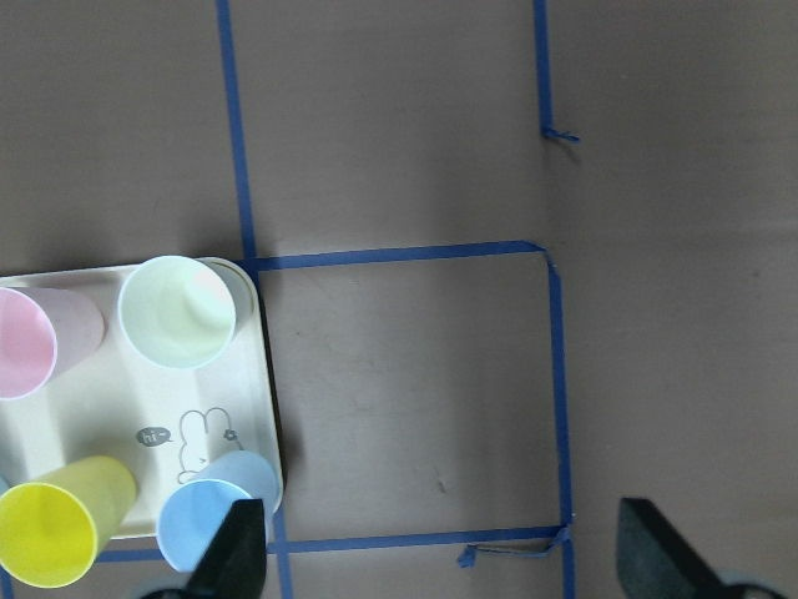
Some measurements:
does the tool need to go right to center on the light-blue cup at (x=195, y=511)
no

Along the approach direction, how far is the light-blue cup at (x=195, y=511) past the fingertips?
I'd say 26.8 cm.

